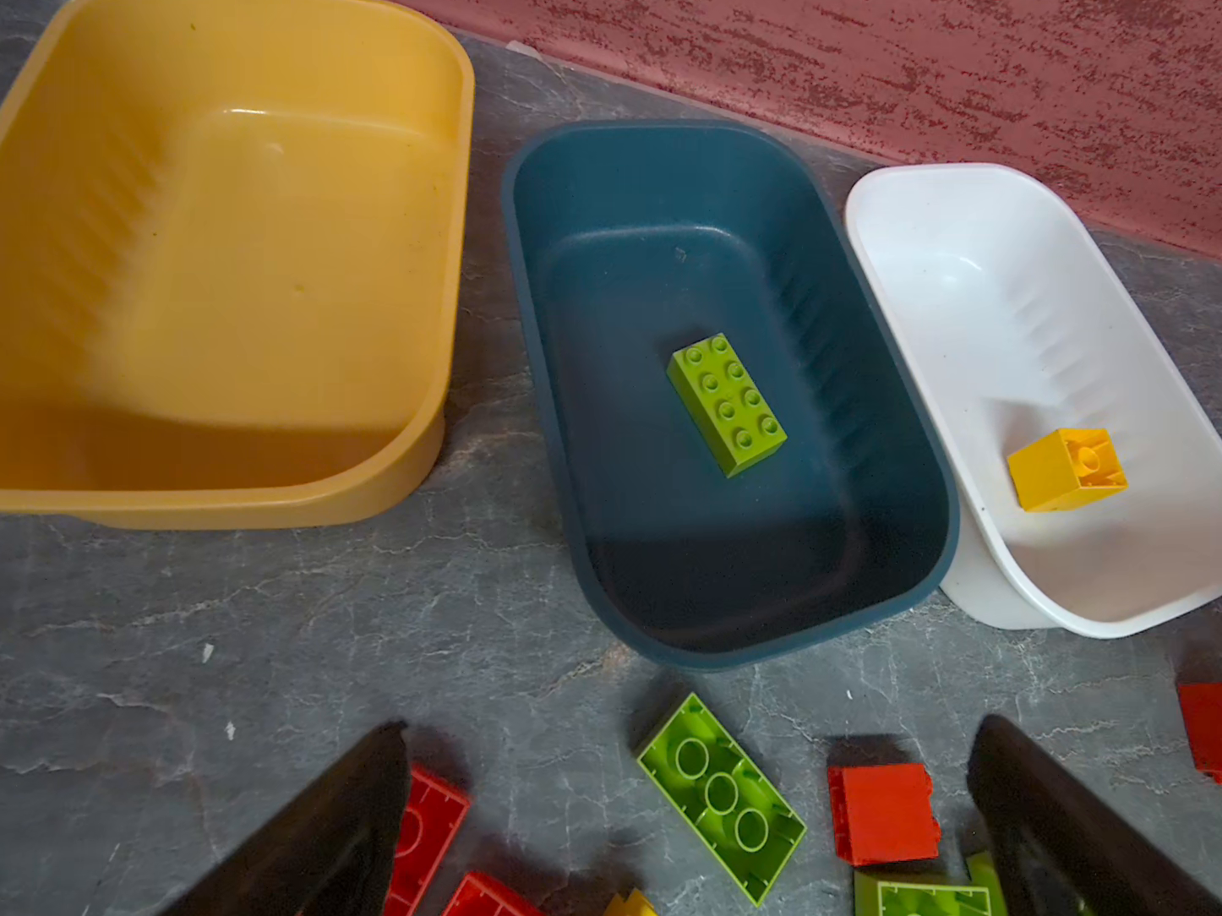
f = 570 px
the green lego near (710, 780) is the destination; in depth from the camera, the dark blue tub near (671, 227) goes closer
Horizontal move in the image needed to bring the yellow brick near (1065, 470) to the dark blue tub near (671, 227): left.
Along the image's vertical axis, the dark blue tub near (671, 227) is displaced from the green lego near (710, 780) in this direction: up.
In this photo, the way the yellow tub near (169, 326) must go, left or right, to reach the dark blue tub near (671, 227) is right.
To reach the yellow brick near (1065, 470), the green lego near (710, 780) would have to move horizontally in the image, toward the right.
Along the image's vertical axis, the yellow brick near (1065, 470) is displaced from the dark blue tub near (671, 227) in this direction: down.
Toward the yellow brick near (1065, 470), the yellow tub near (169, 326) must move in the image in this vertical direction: down.
